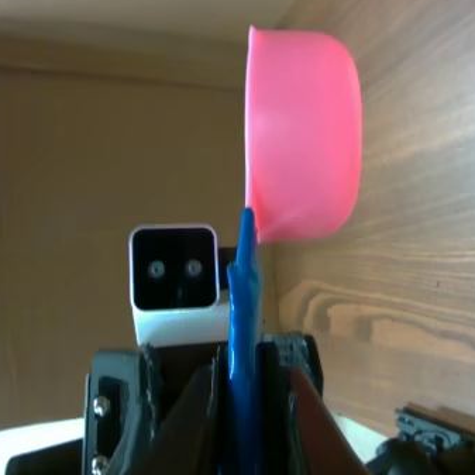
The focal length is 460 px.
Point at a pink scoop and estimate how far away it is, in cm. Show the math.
Pixel: (302, 92)
Opposite edges: (303, 31), (303, 237)
Size in the image = 237 - 31 = 206 px
Actual size ~ 6.0 cm
Depth = focal length * actual size / size in the image = 460 * 6.0 / 206 = 13.4 cm
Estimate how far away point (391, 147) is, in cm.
66.7
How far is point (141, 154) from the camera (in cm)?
97.5
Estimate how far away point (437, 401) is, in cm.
59.9
